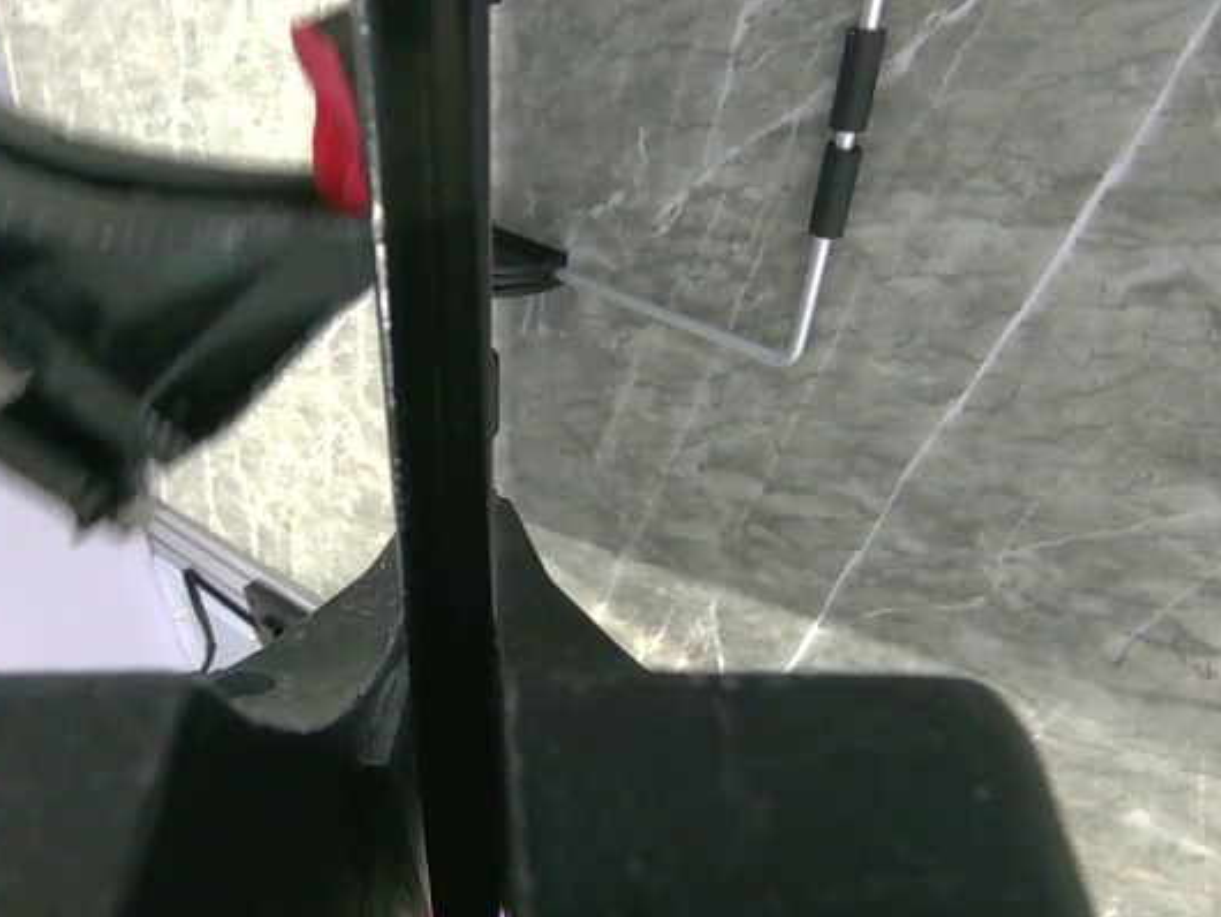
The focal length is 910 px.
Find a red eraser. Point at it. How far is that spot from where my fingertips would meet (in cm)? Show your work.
Where the fingertips would meet: at (472, 511), depth ≈ 14.9 cm
Red eraser: at (335, 116), depth ≈ 21.2 cm
Ahead = object depth - fingertip depth = 21.2 - 14.9 = 6.3 cm
Right of the fingertips ≈ -3.4 cm
Down from the fingertips ≈ -8.5 cm
Straight-line distance = sqrt(ahead^2 + right^2 + down^2) = sqrt(6.3^2 + (-3.4)^2 + (-8.5)^2) = 11.1 cm
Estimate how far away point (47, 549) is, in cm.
79.5
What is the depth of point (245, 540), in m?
0.702
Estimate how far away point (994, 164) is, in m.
0.234
